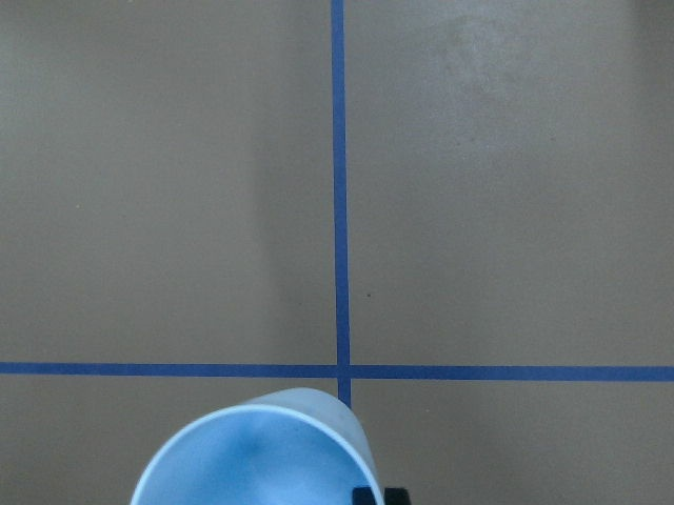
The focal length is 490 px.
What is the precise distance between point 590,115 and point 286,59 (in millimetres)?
231

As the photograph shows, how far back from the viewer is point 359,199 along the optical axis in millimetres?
372

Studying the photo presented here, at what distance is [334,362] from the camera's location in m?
0.370

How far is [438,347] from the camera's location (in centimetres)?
35.5

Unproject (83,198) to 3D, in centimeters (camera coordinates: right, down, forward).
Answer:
(-21.9, -4.5, 41.9)

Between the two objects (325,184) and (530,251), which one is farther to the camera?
(325,184)

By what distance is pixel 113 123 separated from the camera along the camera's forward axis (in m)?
0.417

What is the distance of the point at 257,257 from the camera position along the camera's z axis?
38.6cm

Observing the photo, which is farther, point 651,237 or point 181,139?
point 181,139

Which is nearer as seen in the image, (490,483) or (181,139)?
(490,483)

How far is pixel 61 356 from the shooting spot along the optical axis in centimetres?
41.6

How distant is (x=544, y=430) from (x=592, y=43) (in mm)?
276

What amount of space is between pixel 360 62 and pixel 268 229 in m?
0.149

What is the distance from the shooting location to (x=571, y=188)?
0.343 meters

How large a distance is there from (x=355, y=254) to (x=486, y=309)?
10.4 centimetres

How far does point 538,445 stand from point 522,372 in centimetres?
5.1

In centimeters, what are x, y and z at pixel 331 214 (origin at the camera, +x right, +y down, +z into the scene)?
(-0.5, -2.8, 37.6)

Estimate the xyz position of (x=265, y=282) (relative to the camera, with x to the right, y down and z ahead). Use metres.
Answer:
(-0.056, 0.025, 0.384)

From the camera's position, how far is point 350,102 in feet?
1.239

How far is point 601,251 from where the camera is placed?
0.337 m

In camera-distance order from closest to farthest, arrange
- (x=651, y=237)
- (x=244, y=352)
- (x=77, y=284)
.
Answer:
(x=651, y=237)
(x=244, y=352)
(x=77, y=284)

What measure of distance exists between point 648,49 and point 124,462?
50.8 cm

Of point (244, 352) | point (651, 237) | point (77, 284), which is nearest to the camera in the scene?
point (651, 237)
